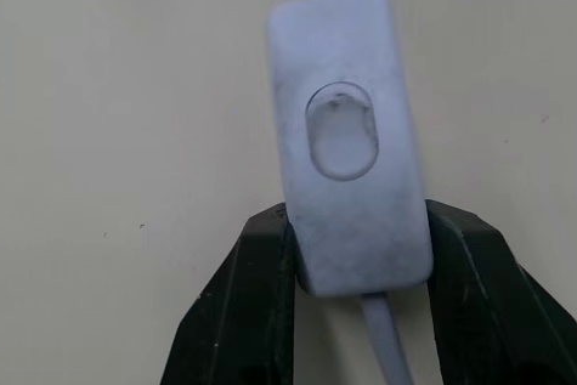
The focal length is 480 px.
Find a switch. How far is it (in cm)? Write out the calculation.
Position in the image: (346, 137)
Opposite edges: (309, 137), (374, 128)
Size in pixels = sqrt((374 - 309)^2 + (137 - 128)^2) = 66 px
True size: about 1.1 cm
Distance = focal length * true size / size in pixels = 480 * 1.1 / 66 = 8.0 cm
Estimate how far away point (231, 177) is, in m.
0.11
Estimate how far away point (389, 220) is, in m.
0.08
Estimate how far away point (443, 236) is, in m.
0.08
